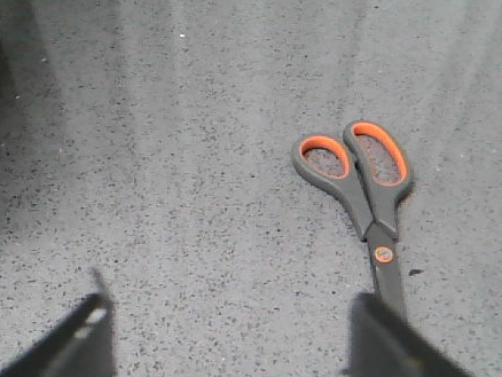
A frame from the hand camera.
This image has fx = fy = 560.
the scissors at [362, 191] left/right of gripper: Right.
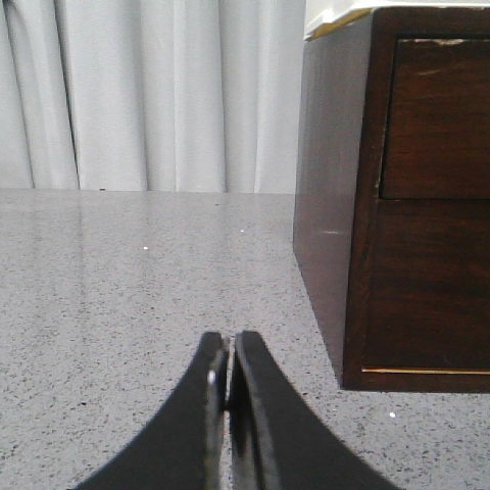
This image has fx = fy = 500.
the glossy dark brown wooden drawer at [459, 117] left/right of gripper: Right.
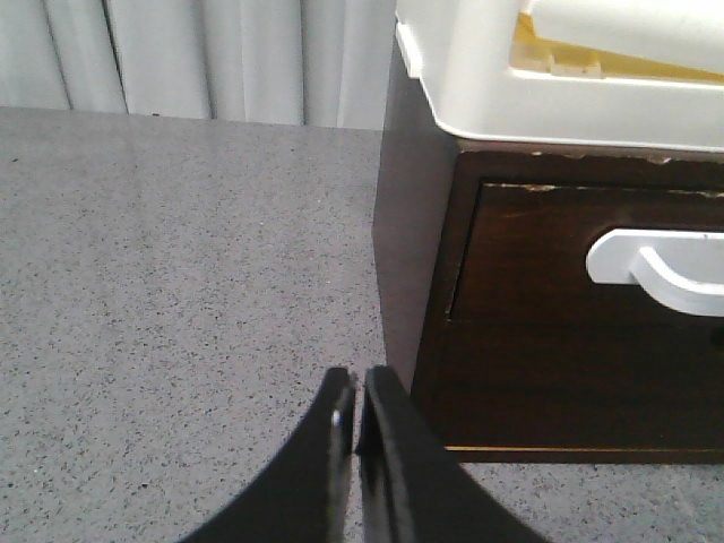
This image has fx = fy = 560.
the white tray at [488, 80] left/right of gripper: Right.
